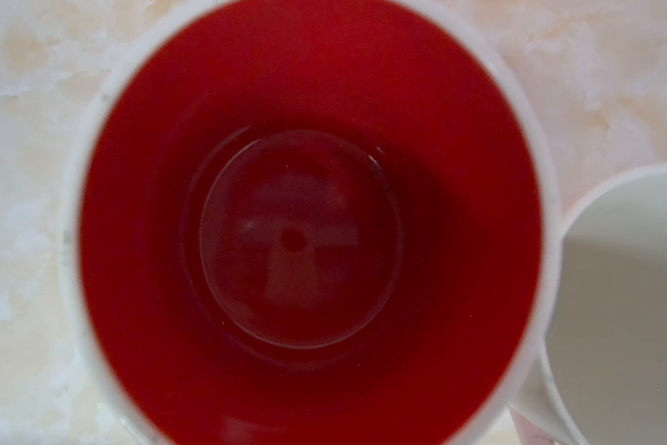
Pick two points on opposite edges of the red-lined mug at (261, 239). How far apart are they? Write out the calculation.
Physical size ≈ 8.3 cm
Edges: (63, 233), (559, 249)
Apparent size = √((559 − 63)² + (249 − 233)²) = 496 px
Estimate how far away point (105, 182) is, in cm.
6.8
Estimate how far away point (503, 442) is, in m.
0.185
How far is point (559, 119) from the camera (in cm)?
20.4
